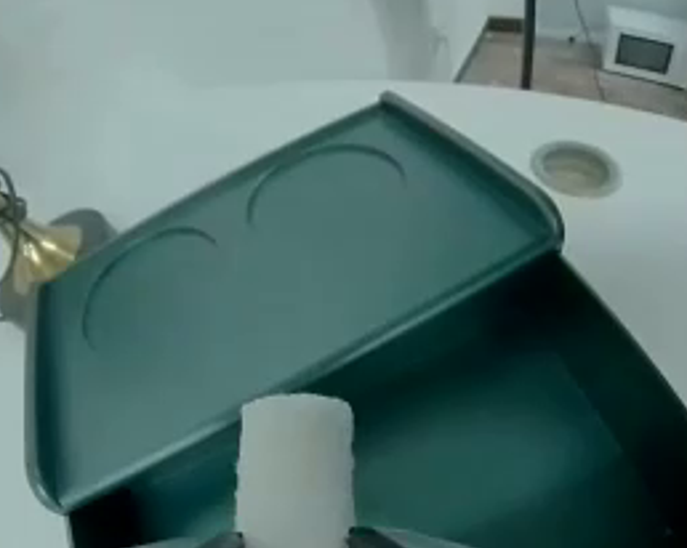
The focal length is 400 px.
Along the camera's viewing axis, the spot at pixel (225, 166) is 14.7 in out.
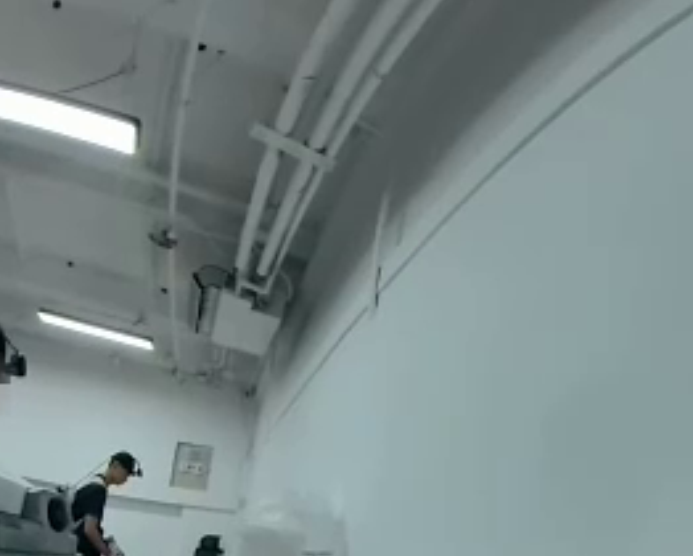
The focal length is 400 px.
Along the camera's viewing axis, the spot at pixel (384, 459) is 46.3 in out.
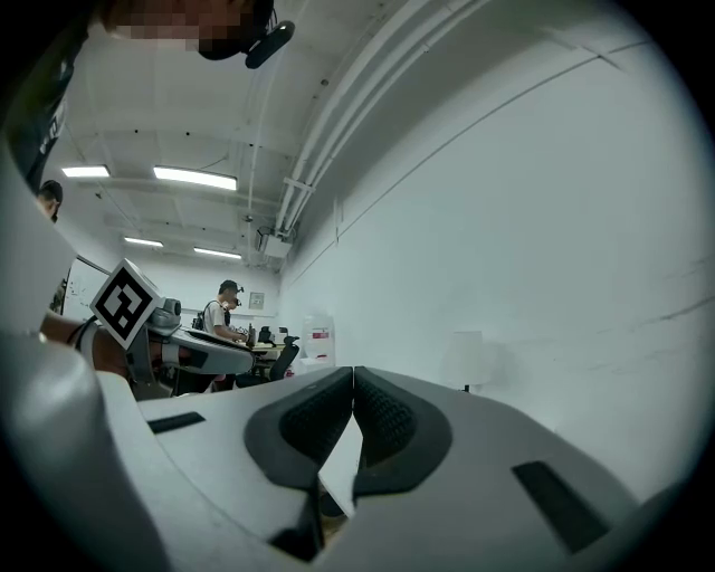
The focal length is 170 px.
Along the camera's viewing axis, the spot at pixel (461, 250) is 28.4 in out.
